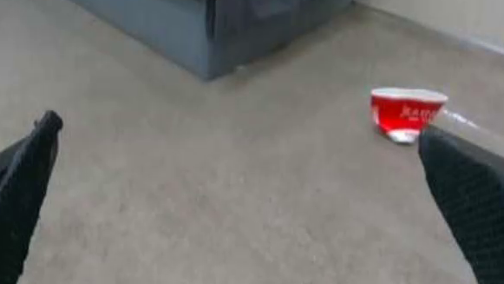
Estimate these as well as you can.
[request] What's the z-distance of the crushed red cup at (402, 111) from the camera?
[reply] I'd estimate 0.910 m.
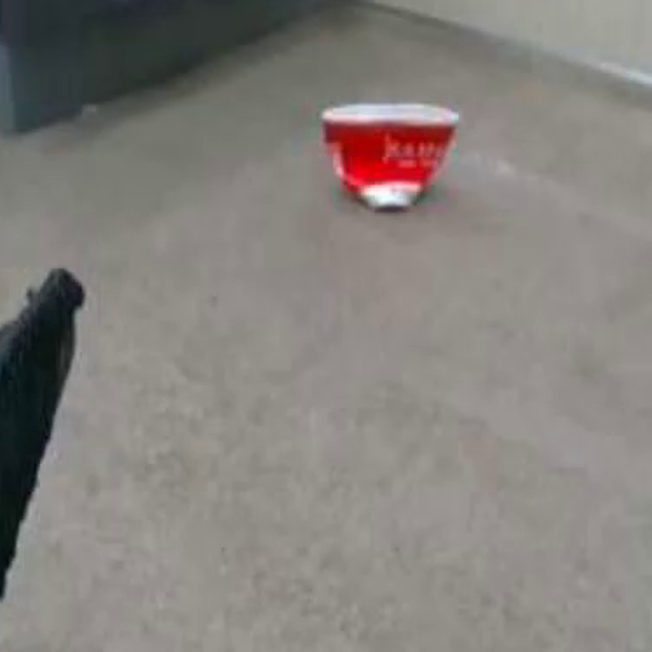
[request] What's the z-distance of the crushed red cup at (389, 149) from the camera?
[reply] I'd estimate 0.973 m.
